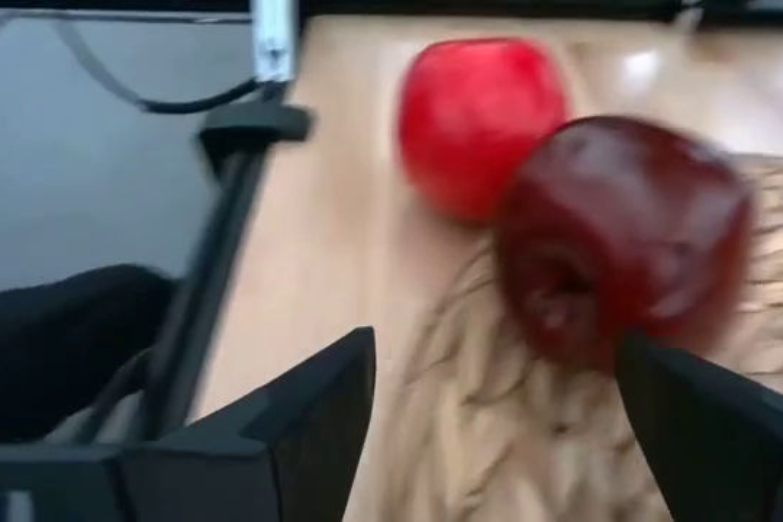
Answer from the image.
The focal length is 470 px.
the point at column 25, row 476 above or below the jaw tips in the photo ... Below.
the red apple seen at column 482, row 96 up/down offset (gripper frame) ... Up 2.1 inches.
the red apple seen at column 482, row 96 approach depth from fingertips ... 3.7 inches.
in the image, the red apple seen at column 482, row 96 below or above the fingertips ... Above.
